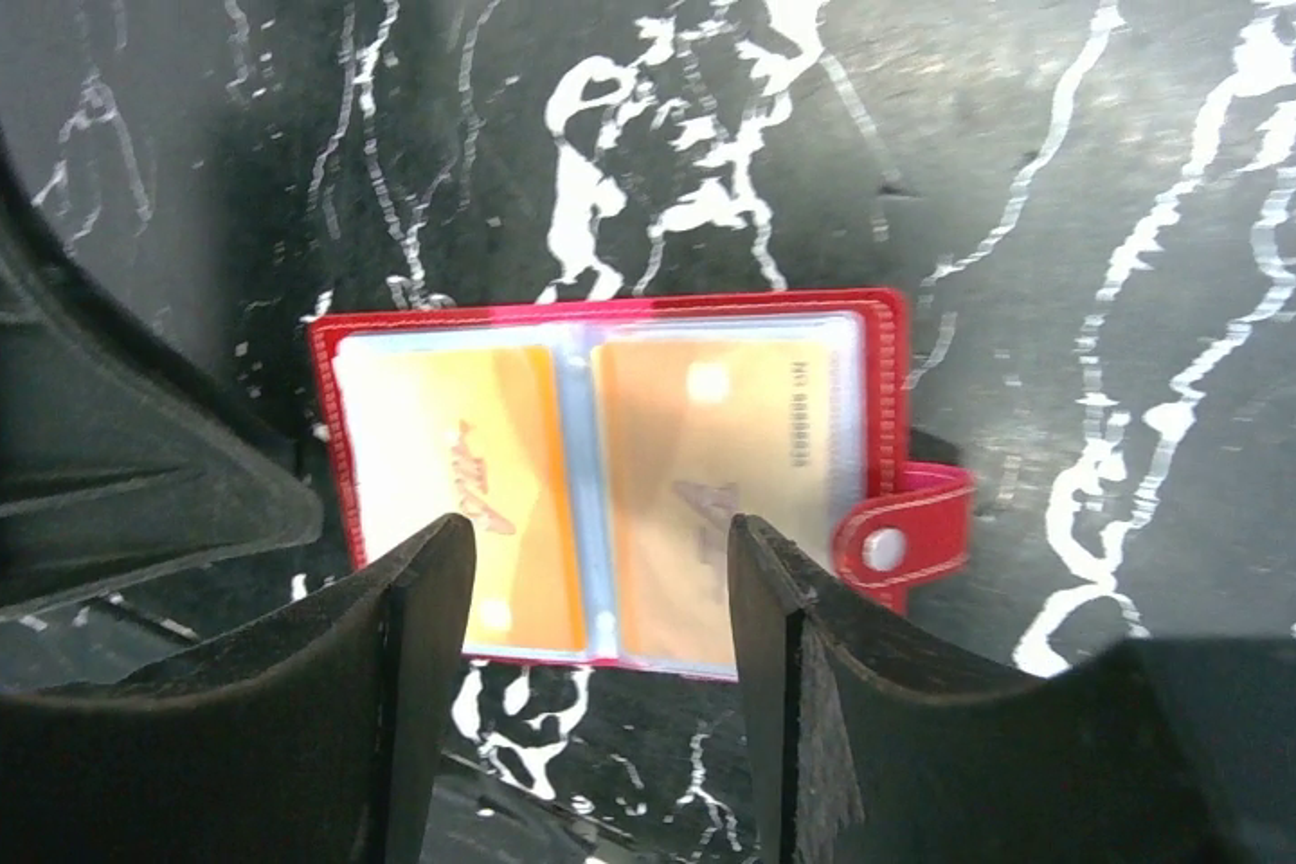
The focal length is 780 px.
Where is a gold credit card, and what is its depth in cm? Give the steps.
Pixel: (711, 404)
Edges: (609, 502), (828, 502)
Size in the image = 828 − 609 = 219 px
Physical size ≈ 5.4 cm
Depth = focal length × physical size / size in the image = 780 × 5.4 / 219 = 19.2 cm
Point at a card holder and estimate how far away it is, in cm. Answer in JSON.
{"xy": [616, 422], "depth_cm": 19.1}
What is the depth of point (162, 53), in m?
0.209
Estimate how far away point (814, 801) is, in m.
0.081
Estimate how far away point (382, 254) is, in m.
0.209
